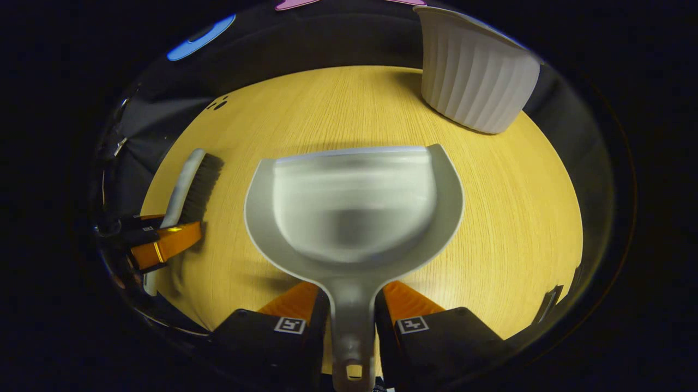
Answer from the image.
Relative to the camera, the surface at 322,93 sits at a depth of 281 mm.
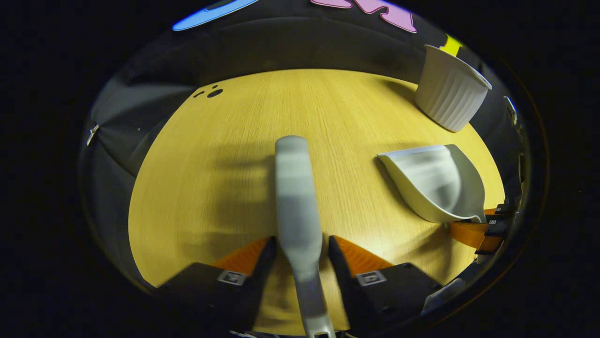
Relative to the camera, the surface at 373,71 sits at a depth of 371 mm.
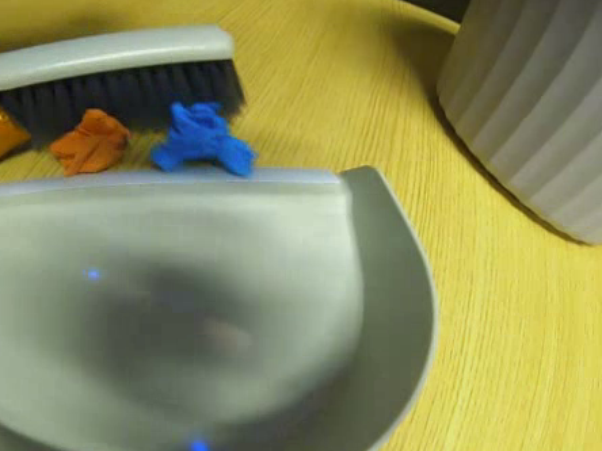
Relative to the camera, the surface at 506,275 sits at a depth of 226 mm.
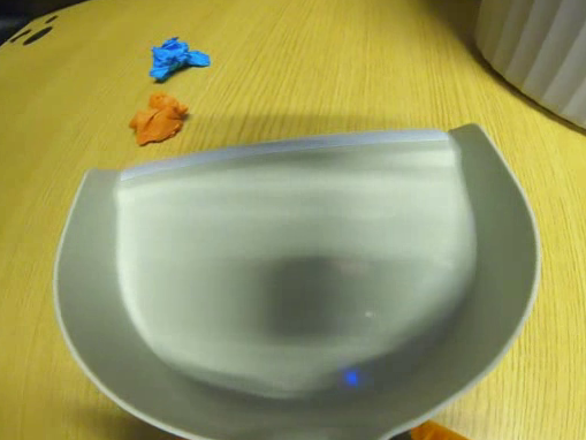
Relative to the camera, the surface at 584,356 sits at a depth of 128 mm.
